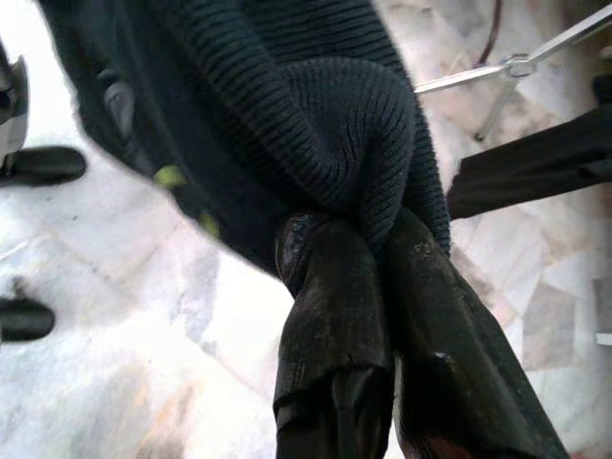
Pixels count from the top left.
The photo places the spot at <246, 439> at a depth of 79 cm.
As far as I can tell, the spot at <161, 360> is 72 cm from the camera.
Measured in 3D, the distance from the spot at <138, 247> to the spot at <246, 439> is 45 cm.
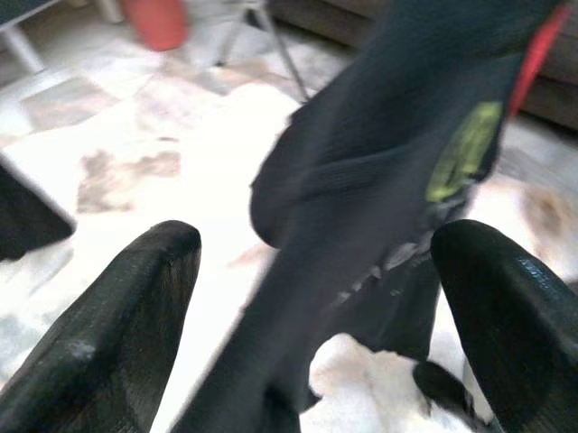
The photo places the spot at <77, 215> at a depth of 102 cm.
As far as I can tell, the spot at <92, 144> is 116 cm from the camera.
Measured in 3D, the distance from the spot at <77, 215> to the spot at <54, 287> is 21 cm.
